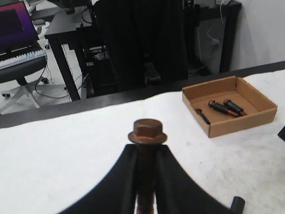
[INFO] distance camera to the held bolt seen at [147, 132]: 10.8 cm
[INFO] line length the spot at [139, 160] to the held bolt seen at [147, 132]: 1.4 cm
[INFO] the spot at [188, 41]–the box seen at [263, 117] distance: 184.8 cm
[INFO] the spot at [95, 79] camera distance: 173.8 cm
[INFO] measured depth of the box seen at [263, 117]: 46.1 cm
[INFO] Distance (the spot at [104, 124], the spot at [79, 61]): 145.6 cm
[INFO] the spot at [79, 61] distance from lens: 187.0 cm
